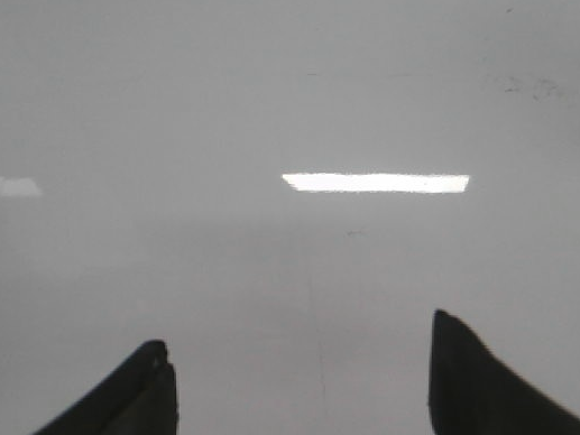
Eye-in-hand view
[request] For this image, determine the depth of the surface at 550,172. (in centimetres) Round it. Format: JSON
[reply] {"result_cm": 35}
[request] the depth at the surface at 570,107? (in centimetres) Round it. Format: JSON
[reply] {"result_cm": 35}
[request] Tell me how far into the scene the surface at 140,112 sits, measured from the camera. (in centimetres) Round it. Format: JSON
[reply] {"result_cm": 36}
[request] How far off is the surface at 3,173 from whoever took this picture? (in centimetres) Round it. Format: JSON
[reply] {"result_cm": 36}
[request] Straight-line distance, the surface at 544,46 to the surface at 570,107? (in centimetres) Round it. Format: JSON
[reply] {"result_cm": 4}
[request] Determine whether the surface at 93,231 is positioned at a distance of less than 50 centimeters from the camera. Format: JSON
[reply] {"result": true}
